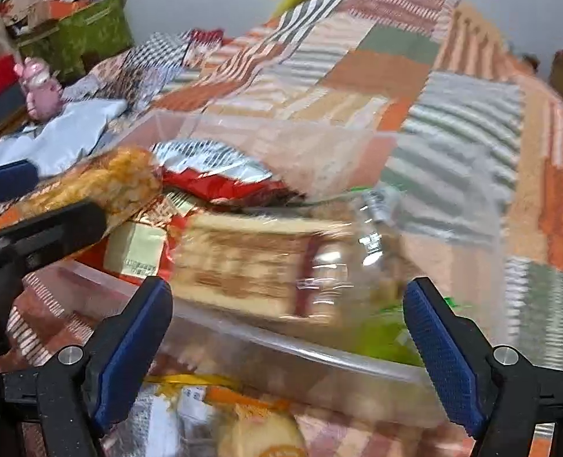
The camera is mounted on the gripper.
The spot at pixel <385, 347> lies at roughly 14.7 cm from the camera.
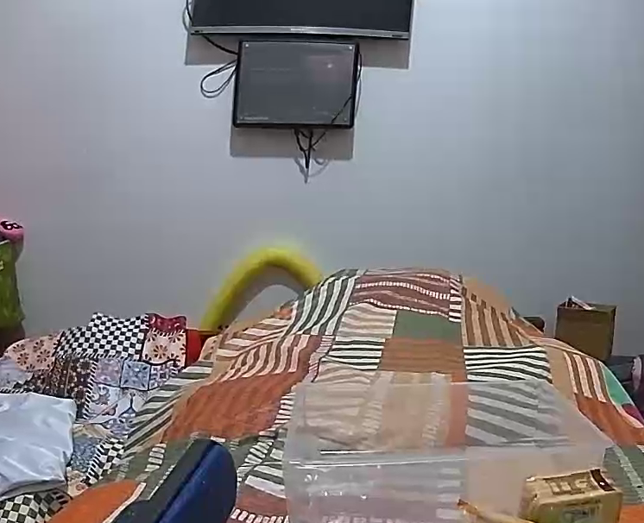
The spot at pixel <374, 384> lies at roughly 61.7 cm from the camera.
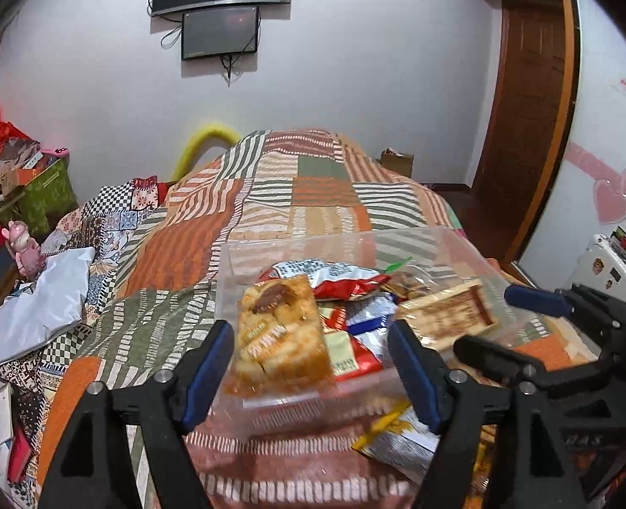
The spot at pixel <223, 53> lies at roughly 95.8 cm from the camera.
